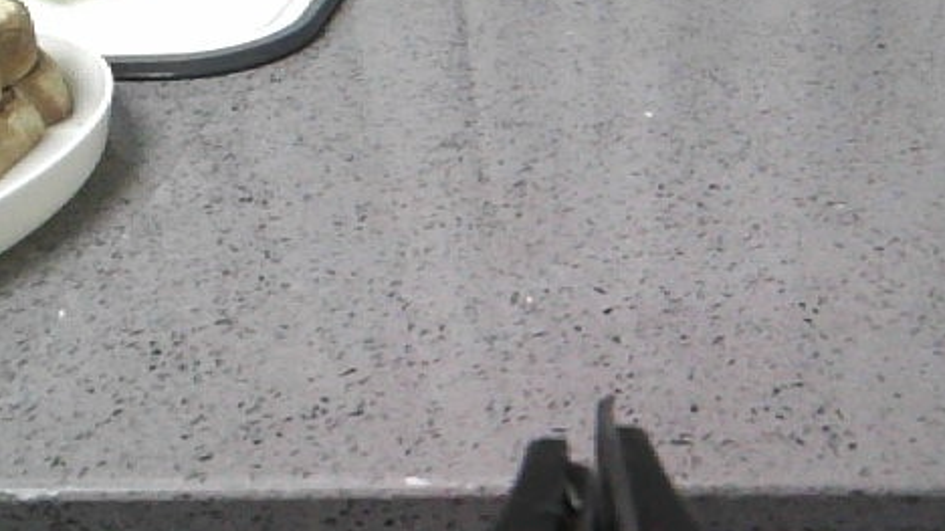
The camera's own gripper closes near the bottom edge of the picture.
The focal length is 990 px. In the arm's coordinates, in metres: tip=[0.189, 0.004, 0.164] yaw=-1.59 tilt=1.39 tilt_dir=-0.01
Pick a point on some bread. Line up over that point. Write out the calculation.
Bread: pixel (1, 89)
Spot straight below the gripper: below the image
Error right in the image ≈ -0.177 m
Error up in the image ≈ 0.197 m
Image right, in the arm's axes = (cos(yaw), sin(yaw)) = (cos(-1.59), sin(-1.59)) = (-0.019, -1.000)
Image up, in the arm's axes = (-sin(yaw), cos(yaw)) = (1.000, -0.019)
Move = error right × image right + error up × image up = -0.177 × (-0.019, -1.000) + 0.197 × (1.000, -0.019) = (0.200, 0.173) m
New position = tip + move = (0.189, 0.004) + (0.200, 0.173) = (0.389, 0.177) m
Distance to move = √(0.200² + 0.173²) = 0.264 m
Lined up before the move (within 0.02 m)? 0.264 ≥ 0.02, so no
